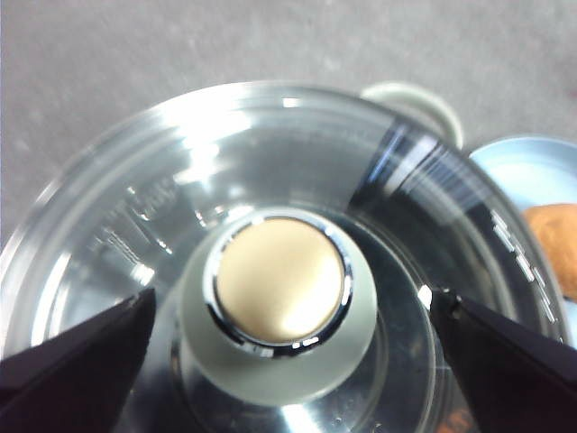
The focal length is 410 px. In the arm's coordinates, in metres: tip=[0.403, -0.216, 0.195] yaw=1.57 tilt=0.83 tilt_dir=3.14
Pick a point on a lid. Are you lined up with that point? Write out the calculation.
Lid: pixel (171, 207)
Going straight down, the gripper lands at: (294, 299)
Gap right in the image ~ -0.069 m
Gap up in the image ~ 0.073 m
Image right, in the arm's axes = (cos(yaw), sin(yaw)) = (cos(1.57), sin(1.57)) = (0.001, 1.000)
Image up, in the arm's axes = (-sin(yaw), cos(yaw)) = (-1.000, 0.001)
Move = gap right * image right + gap up * image up = -0.069 * (0.001, 1.000) + 0.073 * (-1.000, 0.001) = (-0.073, -0.069) m
Target = tip + move = (0.403, -0.216) + (-0.073, -0.069) = (0.330, -0.285) m
Length of the move = sqrt((-0.073)**2 + (-0.069)**2) = 0.100 m
Lined up (within 0.02 m)? 0.100 >= 0.02, so no
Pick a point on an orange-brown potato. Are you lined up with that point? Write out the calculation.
Orange-brown potato: pixel (552, 221)
Going straight down, the gripper lands at: (294, 299)
Gap right in the image ~ 0.183 m
Gap up in the image ~ 0.094 m
Image right, in the arm's axes = (cos(yaw), sin(yaw)) = (cos(1.57), sin(1.57)) = (0.001, 1.000)
Image up, in the arm's axes = (-sin(yaw), cos(yaw)) = (-1.000, 0.001)
Move = gap right * image right + gap up * image up = 0.183 * (0.001, 1.000) + 0.094 * (-1.000, 0.001) = (-0.094, 0.183) m
Target = tip + move = (0.403, -0.216) + (-0.094, 0.183) = (0.309, -0.033) m
Length of the move = sqrt((-0.094)**2 + 0.183**2) = 0.206 m
Lined up (within 0.02 m)? 0.206 >= 0.02, so no
